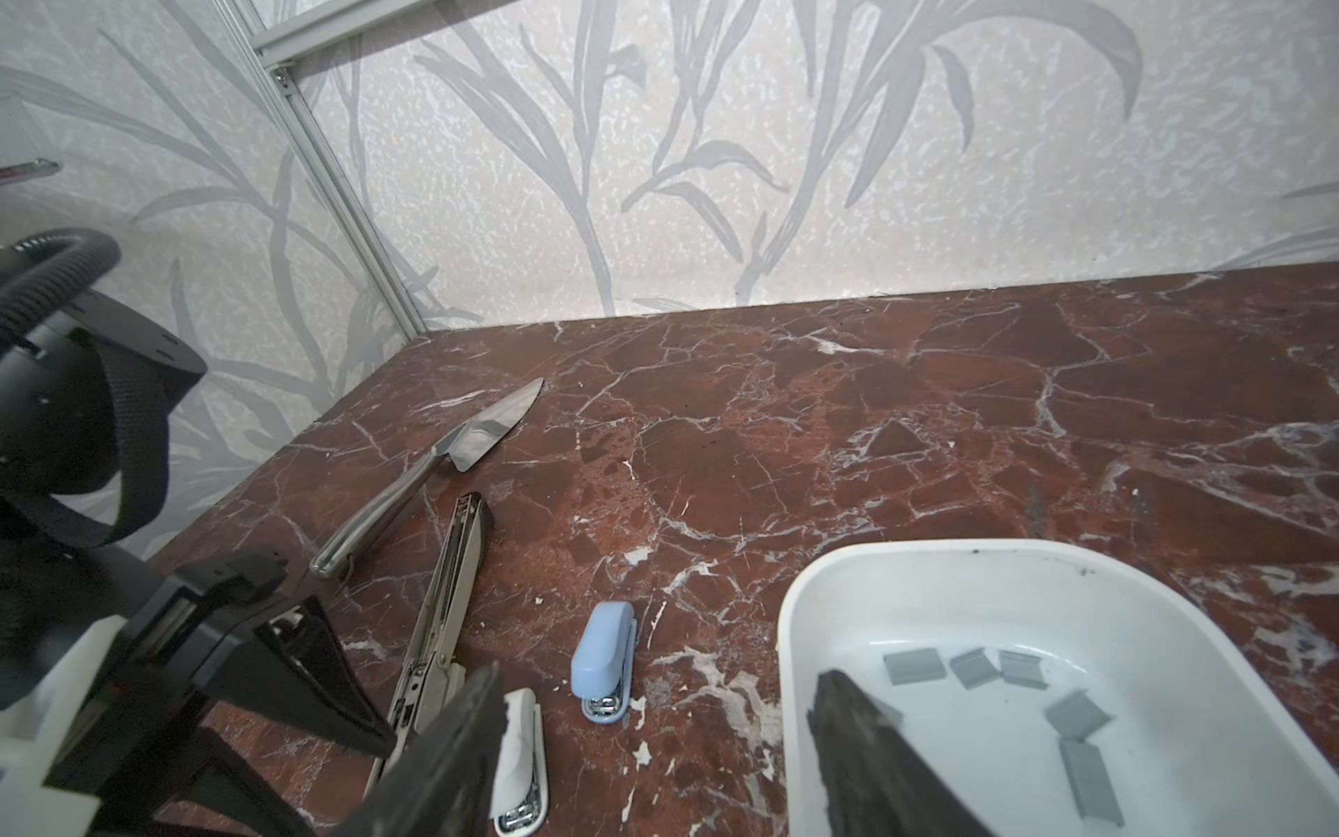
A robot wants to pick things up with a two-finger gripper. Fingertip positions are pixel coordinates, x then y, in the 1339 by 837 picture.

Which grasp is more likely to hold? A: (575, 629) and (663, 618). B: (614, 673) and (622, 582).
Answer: A

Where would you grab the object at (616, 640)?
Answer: [[568, 653], [659, 683]]

